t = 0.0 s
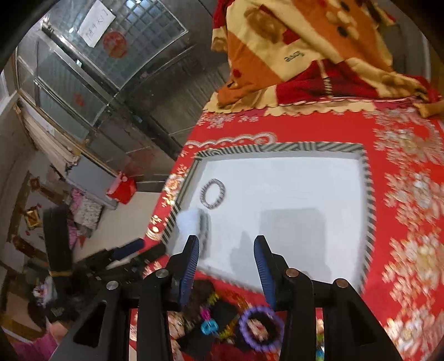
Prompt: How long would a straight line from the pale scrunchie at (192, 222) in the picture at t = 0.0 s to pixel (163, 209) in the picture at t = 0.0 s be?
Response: 5.6 inches

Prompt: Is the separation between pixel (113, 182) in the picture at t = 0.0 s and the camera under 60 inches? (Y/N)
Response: N

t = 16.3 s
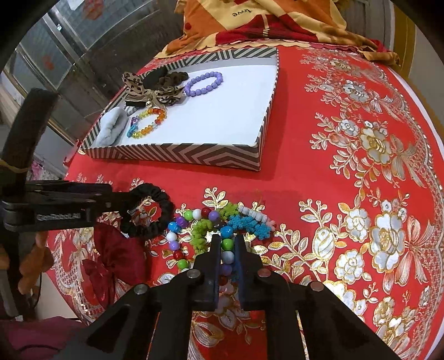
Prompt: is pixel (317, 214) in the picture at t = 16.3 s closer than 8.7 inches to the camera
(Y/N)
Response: Y

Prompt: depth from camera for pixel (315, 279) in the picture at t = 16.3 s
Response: 4.2 inches

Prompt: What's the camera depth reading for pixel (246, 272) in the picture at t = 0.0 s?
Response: 9.2 inches

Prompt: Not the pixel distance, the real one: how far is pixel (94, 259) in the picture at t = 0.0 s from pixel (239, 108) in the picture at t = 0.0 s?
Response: 18.9 inches

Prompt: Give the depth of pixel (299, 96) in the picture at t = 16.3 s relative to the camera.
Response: 7.2 inches

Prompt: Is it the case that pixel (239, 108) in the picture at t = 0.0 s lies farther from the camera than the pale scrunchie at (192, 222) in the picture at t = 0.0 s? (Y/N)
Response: Y

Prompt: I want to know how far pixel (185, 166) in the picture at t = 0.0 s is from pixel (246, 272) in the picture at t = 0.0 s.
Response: 11.8 inches

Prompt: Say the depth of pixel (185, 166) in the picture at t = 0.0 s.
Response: 16.8 inches

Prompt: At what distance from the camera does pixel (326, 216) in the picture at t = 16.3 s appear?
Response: 4.8 inches

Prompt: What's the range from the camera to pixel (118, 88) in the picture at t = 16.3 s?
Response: 33.9 inches

